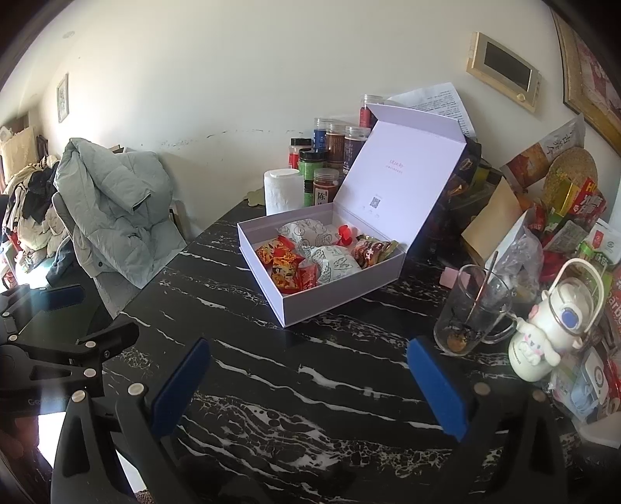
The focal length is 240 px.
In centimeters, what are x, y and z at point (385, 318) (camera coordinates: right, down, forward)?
(11.8, 7.6, 34.5)

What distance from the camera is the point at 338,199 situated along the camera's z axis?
0.516m

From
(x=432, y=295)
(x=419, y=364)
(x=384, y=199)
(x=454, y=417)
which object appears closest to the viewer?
(x=454, y=417)

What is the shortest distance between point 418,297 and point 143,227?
0.964 meters

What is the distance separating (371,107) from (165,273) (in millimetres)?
544

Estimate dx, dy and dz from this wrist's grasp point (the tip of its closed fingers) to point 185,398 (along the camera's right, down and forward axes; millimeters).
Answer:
(-50, 16, -52)

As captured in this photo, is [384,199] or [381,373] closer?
[381,373]

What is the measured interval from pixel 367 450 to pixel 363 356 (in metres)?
0.126

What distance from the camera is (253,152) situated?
71.0cm

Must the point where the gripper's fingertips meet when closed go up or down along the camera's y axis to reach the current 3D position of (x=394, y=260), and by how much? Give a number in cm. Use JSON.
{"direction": "up", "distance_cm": 5.0}

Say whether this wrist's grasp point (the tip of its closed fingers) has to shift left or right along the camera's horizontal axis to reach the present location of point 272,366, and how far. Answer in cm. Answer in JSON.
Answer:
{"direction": "left", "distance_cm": 4.6}

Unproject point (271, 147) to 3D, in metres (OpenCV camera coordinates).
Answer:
(-0.115, -0.382, 0.683)

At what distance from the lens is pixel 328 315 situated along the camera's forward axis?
351mm

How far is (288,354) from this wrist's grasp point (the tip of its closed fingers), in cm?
18.6

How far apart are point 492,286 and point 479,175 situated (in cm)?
27.8

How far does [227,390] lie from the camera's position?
25.0 cm

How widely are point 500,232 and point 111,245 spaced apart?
1070 mm

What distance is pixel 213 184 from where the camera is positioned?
2.718 feet

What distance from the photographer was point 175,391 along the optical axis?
7.1 cm

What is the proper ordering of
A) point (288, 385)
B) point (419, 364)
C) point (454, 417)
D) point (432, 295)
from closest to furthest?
1. point (454, 417)
2. point (419, 364)
3. point (288, 385)
4. point (432, 295)

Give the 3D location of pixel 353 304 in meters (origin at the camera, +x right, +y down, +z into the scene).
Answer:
(0.071, 0.057, 0.367)

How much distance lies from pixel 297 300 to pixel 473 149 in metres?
0.390

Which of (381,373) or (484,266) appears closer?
(381,373)

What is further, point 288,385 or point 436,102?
point 436,102

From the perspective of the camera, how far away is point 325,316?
34.9 centimetres

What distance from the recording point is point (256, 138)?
67.8 centimetres

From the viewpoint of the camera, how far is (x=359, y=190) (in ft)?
1.538
